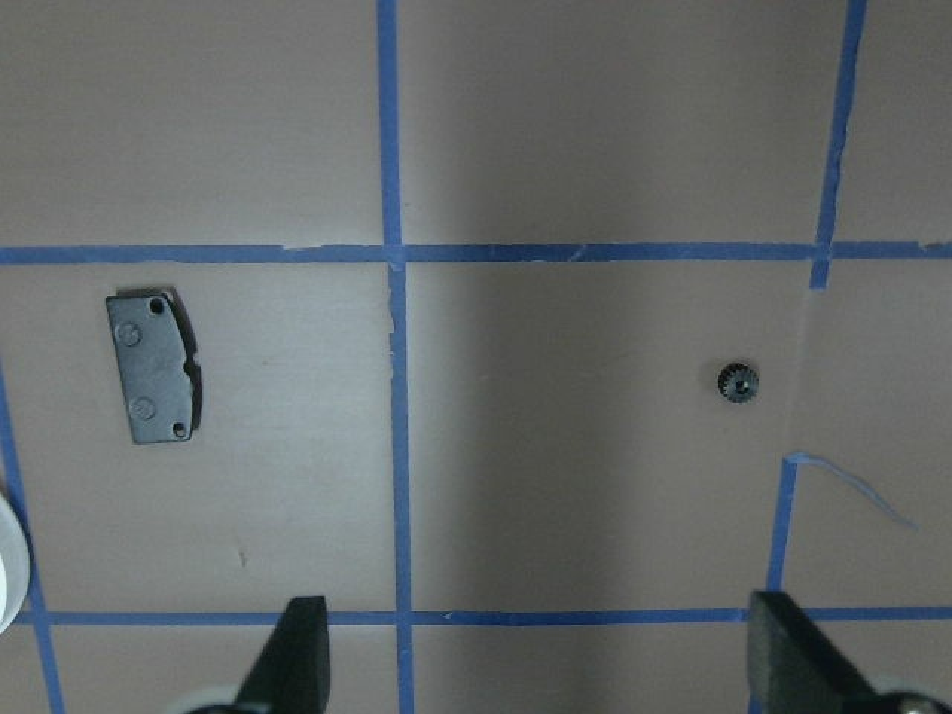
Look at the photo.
The along-axis distance from the fingertips to the small black toothed bearing gear works out to 25.3 centimeters.
In the left-right direction, the small black toothed bearing gear is displaced from the claw by 13.9 centimeters right.
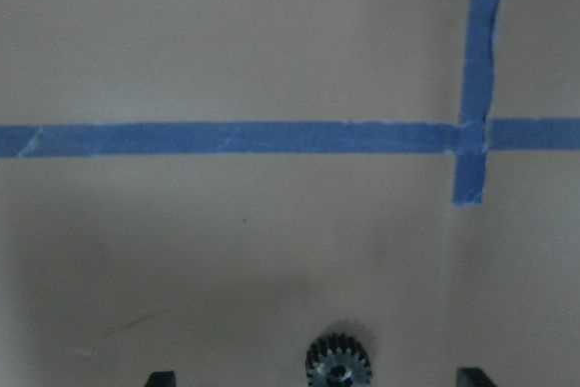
In the left-right direction, the small black toothed bearing gear is displaced from the claw by 0.8 centimeters right.
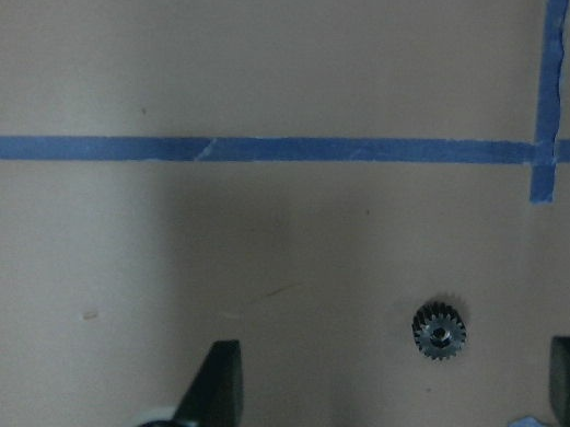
In the left-right direction, the small black toothed bearing gear is displaced from the claw by 2.4 centimeters right.
